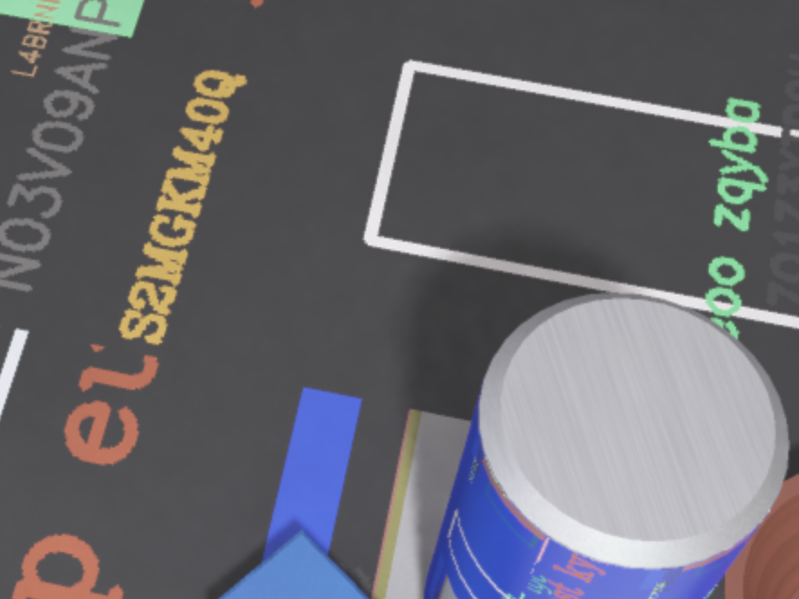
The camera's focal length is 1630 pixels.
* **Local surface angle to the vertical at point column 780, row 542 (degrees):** 35 degrees
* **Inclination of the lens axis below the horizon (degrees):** 58 degrees
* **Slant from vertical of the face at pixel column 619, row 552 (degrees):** 44 degrees
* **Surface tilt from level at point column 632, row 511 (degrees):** 0 degrees
